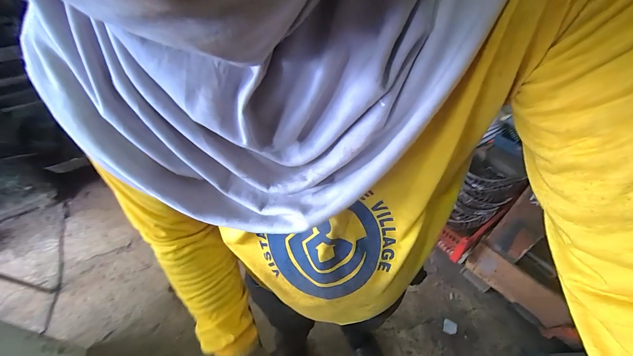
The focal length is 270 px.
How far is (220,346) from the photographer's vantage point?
14.26 inches

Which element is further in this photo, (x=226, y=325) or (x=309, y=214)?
(x=226, y=325)

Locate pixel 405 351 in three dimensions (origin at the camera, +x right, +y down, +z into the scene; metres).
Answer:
(0.358, 0.697, 1.076)

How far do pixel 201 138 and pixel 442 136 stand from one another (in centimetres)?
16.3

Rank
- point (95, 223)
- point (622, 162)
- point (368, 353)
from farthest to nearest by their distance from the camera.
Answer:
point (95, 223), point (368, 353), point (622, 162)

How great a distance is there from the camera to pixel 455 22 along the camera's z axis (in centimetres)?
13.4

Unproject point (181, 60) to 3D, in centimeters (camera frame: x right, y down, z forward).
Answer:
(-7.5, -6.5, 14.9)

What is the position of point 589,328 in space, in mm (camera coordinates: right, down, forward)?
(180, 100, 177)

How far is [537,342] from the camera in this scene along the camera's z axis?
1.032 meters

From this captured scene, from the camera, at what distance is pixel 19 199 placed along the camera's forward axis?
4.793 feet

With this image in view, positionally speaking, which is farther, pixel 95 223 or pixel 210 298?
pixel 95 223

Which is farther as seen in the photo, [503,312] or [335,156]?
[503,312]

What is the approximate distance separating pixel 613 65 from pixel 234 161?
0.216 meters

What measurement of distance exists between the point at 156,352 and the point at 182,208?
3.995ft

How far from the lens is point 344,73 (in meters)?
0.164

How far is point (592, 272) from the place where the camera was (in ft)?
0.536

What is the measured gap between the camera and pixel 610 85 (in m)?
0.129

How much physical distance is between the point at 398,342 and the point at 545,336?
0.546m

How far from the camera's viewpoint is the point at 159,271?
1294 millimetres

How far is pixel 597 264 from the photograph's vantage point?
15.6 centimetres

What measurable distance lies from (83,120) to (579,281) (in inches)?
13.82

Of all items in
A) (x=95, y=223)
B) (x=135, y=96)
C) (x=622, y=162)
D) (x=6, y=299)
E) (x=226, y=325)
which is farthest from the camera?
(x=95, y=223)

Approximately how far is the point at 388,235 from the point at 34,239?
1.984 m
